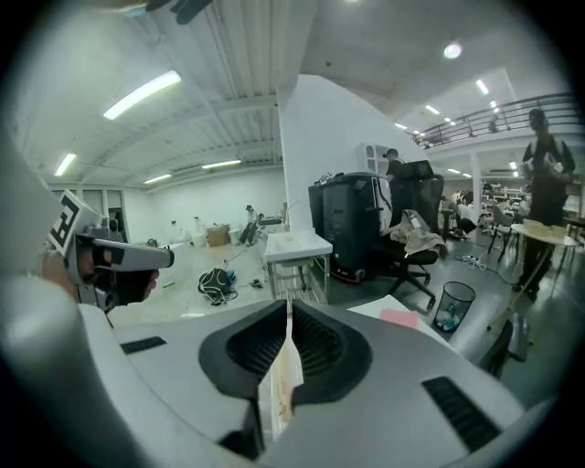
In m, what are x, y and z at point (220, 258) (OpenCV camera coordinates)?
(-1.889, 0.719, 3.422)

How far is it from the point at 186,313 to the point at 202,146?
392.9 cm

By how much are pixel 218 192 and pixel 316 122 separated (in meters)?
4.330

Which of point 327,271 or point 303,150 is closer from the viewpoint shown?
point 327,271

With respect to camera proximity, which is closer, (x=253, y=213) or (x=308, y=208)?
(x=308, y=208)

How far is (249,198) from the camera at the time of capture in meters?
5.120

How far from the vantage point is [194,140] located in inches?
103.87

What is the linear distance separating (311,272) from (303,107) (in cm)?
290.3

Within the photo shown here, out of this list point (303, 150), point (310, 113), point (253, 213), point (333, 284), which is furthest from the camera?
point (253, 213)

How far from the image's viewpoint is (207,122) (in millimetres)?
2099

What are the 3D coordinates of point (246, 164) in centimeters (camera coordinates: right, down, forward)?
(-166.5, -247.4, 466.7)

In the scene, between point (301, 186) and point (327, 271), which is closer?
point (327, 271)

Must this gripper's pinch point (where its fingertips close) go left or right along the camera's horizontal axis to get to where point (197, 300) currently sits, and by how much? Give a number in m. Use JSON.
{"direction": "left", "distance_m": 1.351}

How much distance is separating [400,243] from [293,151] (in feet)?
4.956

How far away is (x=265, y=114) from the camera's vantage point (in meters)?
2.262

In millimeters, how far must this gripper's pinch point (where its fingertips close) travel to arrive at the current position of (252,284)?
2093

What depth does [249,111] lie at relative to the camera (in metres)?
2.072

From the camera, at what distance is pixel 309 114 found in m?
2.148

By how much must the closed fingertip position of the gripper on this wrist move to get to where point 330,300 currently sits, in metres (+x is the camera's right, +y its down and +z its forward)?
(0.351, 0.561, 1.026)

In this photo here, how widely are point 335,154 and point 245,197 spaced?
3.782 meters

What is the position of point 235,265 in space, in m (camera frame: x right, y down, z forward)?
(-1.247, 0.760, 2.897)

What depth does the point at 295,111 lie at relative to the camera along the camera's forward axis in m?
1.467

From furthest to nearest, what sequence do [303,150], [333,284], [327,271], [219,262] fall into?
[219,262] → [303,150] → [333,284] → [327,271]

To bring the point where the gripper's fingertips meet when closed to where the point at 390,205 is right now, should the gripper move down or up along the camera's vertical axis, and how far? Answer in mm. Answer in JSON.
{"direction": "up", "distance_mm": 331}

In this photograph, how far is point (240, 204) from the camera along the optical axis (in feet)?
16.772

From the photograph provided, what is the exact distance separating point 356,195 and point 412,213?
55.5cm

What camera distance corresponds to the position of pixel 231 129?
2607 mm
